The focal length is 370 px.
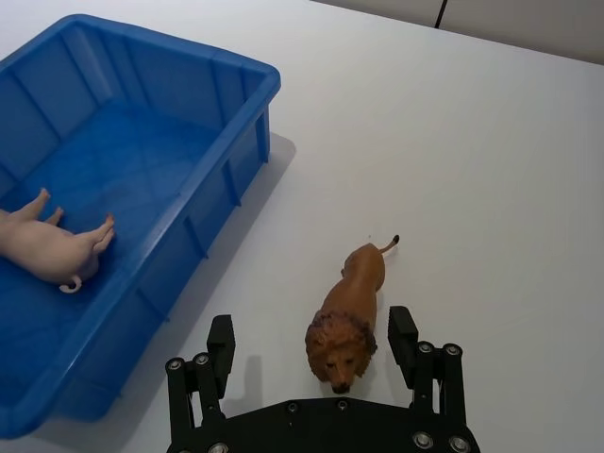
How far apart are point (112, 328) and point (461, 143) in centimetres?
29.8

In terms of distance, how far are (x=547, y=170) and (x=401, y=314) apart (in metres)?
0.228

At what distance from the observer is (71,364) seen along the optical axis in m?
0.147

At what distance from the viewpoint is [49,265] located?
8.39 inches

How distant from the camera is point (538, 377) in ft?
0.717

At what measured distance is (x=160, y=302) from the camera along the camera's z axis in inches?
8.51

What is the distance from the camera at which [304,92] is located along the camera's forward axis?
0.352 metres

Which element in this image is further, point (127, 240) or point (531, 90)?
point (531, 90)

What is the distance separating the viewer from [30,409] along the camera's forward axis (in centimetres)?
13.8

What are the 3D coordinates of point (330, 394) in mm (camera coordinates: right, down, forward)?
(17, 96, 211)

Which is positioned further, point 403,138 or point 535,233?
point 403,138

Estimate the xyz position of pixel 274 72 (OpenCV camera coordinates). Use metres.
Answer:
(-0.018, -0.104, 0.248)

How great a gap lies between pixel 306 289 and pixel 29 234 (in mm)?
171

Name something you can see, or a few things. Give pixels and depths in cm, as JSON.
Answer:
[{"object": "lion", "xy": [349, 312], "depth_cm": 17.4}, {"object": "pig", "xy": [47, 249], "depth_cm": 21.6}]

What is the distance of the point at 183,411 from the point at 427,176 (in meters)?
0.247

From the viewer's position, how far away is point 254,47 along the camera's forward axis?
1.276 feet

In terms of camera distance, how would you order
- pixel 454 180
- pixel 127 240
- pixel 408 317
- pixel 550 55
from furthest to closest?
1. pixel 550 55
2. pixel 454 180
3. pixel 127 240
4. pixel 408 317

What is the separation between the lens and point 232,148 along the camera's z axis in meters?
0.218
